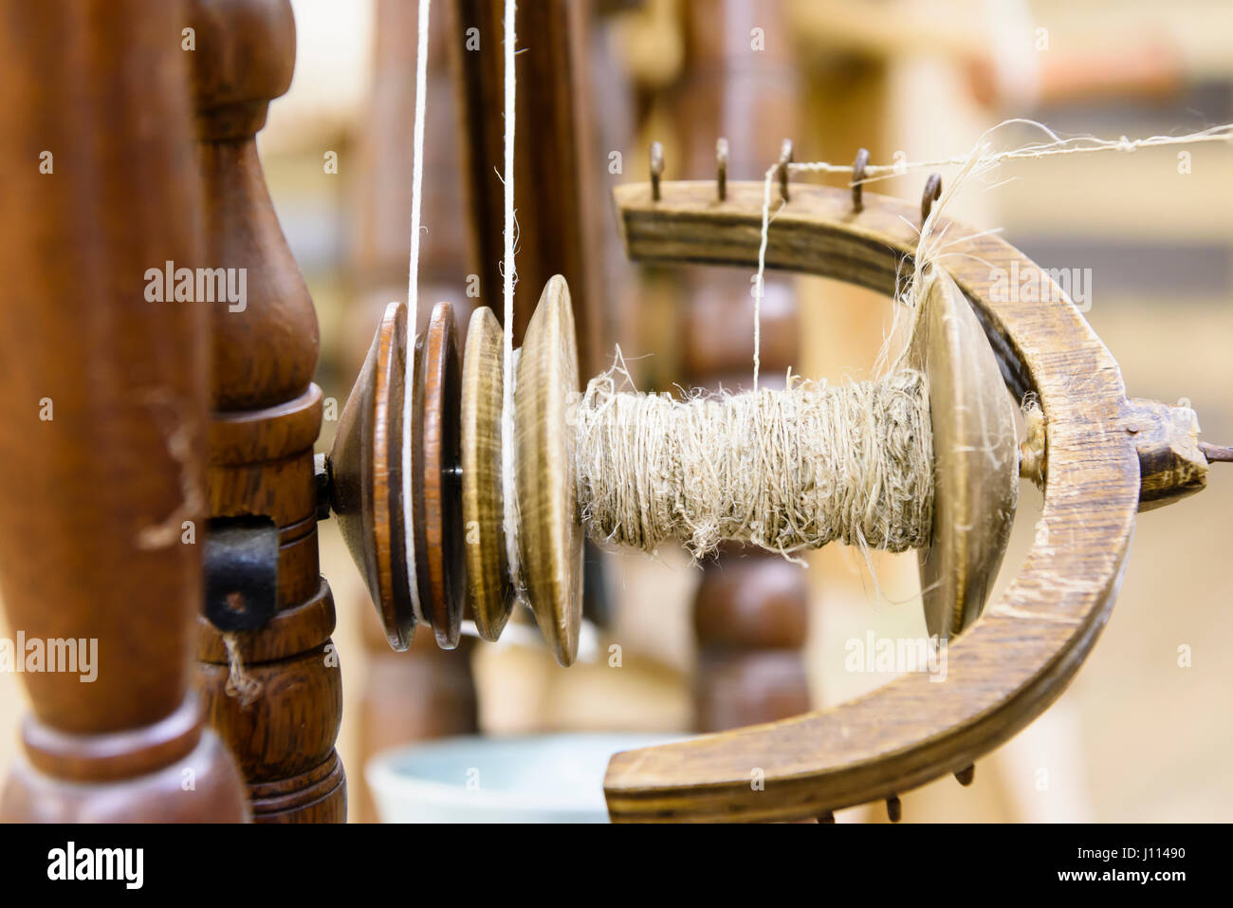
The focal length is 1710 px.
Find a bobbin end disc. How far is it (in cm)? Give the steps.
Location: (551, 472)
Opposite edges: (547, 283), (562, 664)
Apparent size = √((562 − 547)² + (664 − 283)²) = 381 px
Real size ≈ 8.1 cm
Depth = focal length × real size / apparent size = 1710 × 8.1 / 381 = 36.4 cm
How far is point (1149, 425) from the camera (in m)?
0.381
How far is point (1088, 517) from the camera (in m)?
0.368
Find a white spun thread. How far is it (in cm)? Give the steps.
Location: (760, 467)
Opposite edges: (578, 467), (932, 464)
Apparent size = √((932 − 578)² + (467 − 464)²) = 354 px
Real size ≈ 8.5 cm
Depth = focal length × real size / apparent size = 1710 × 8.5 / 354 = 41.1 cm
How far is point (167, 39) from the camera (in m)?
0.291
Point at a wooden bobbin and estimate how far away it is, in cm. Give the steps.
Location: (549, 472)
Opposite edges: (332, 483), (1012, 453)
Apparent size = √((1012 − 332)² + (483 − 453)²) = 681 px
Real size ≈ 14.8 cm
Depth = focal length × real size / apparent size = 1710 × 14.8 / 681 = 37.2 cm
